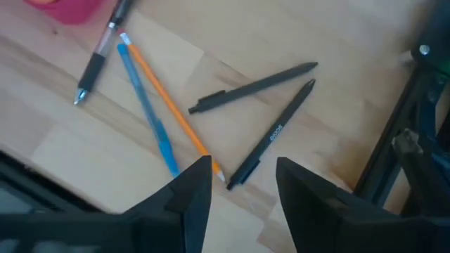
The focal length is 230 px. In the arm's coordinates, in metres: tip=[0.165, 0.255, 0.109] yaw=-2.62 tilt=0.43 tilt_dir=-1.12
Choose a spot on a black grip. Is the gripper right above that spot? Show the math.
Black grip: pixel (95, 63)
Spot straight below the gripper: (231, 153)
Offset right in the picture ~ -0.138 m
Offset up in the picture ~ 0.091 m
Picture right, in the arm's axes = (cos(yaw), sin(yaw)) = (cos(-2.62), sin(-2.62)) = (-0.867, -0.498)
Picture up, in the arm's axes = (-sin(yaw), cos(yaw)) = (0.498, -0.867)
Move = offset right * picture right + offset up * picture up = -0.138 * (-0.867, -0.498) + 0.091 * (0.498, -0.867) = (0.165, -0.010) m
Goal = tip + move = (0.165, 0.255) + (0.165, -0.010) = (0.330, 0.245) m
Distance to move = sqrt(0.165**2 + (-0.010)**2) = 0.165 m
Lined up (within 0.02 m)? 0.165 >= 0.02, so no
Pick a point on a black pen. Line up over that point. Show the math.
Black pen: pixel (247, 167)
Spot straight below the gripper: (231, 153)
Offset right in the picture ~ 0.016 m
Offset up in the picture ~ -0.014 m
Picture right, in the arm's axes = (cos(yaw), sin(yaw)) = (cos(-2.62), sin(-2.62)) = (-0.867, -0.498)
Picture up, in the arm's axes = (-sin(yaw), cos(yaw)) = (0.498, -0.867)
Move = offset right * picture right + offset up * picture up = 0.016 * (-0.867, -0.498) + (-0.014) * (0.498, -0.867) = (-0.021, 0.004) m
Goal = tip + move = (0.165, 0.255) + (-0.021, 0.004) = (0.144, 0.259) m
Distance to move = sqrt((-0.021)**2 + 0.004**2) = 0.021 m
Lined up already (within 0.02 m)? 0.021 >= 0.02, so no
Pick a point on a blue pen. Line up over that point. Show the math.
Blue pen: pixel (155, 123)
Spot straight below the gripper: (231, 153)
Offset right in the picture ~ -0.077 m
Offset up in the picture ~ 0.030 m
Picture right, in the arm's axes = (cos(yaw), sin(yaw)) = (cos(-2.62), sin(-2.62)) = (-0.867, -0.498)
Picture up, in the arm's axes = (-sin(yaw), cos(yaw)) = (0.498, -0.867)
Move = offset right * picture right + offset up * picture up = -0.077 * (-0.867, -0.498) + 0.030 * (0.498, -0.867) = (0.082, 0.012) m
Goal = tip + move = (0.165, 0.255) + (0.082, 0.012) = (0.247, 0.267) m
Distance to move = sqrt(0.082**2 + 0.012**2) = 0.083 m
Lined up already (within 0.02 m)? 0.083 >= 0.02, so no
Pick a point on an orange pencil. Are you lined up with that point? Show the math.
Orange pencil: pixel (138, 57)
Spot straight below the gripper: (231, 153)
Offset right in the picture ~ -0.096 m
Offset up in the picture ~ 0.098 m
Picture right, in the arm's axes = (cos(yaw), sin(yaw)) = (cos(-2.62), sin(-2.62)) = (-0.867, -0.498)
Picture up, in the arm's axes = (-sin(yaw), cos(yaw)) = (0.498, -0.867)
Move = offset right * picture right + offset up * picture up = -0.096 * (-0.867, -0.498) + 0.098 * (0.498, -0.867) = (0.132, -0.037) m
Goal = tip + move = (0.165, 0.255) + (0.132, -0.037) = (0.297, 0.218) m
Distance to move = sqrt(0.132**2 + (-0.037)**2) = 0.137 m
Lined up (within 0.02 m)? 0.137 >= 0.02, so no
